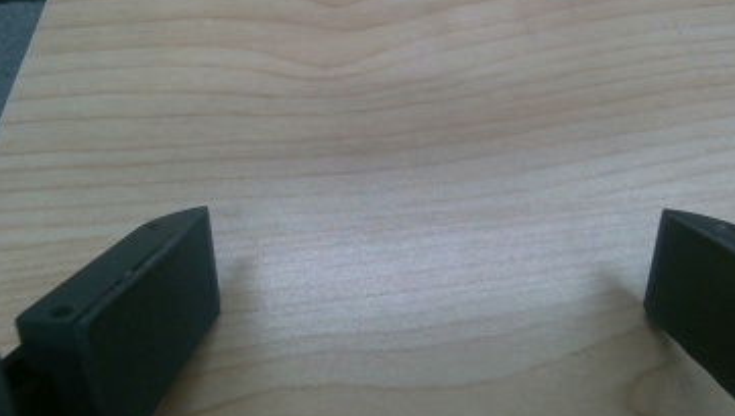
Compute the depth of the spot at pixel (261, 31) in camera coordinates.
13.7 cm
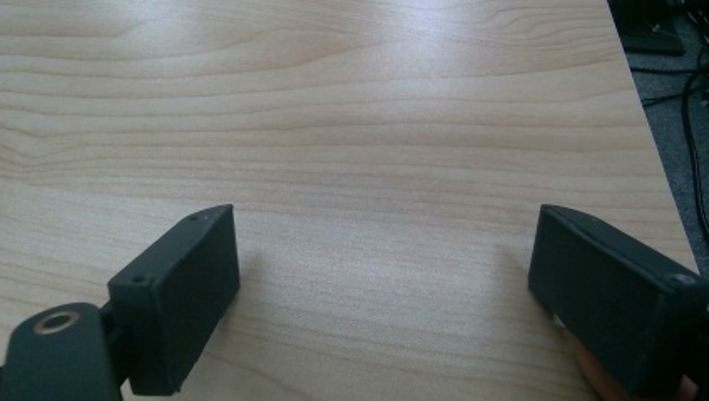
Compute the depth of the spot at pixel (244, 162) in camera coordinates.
12.2 cm
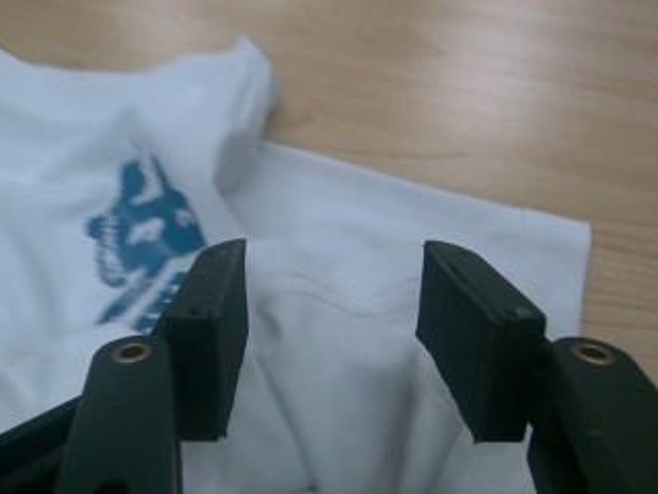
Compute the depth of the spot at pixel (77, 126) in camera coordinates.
18.1 cm
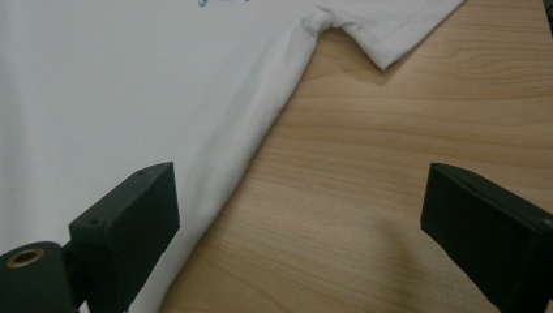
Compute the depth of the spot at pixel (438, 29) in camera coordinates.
17.4 cm
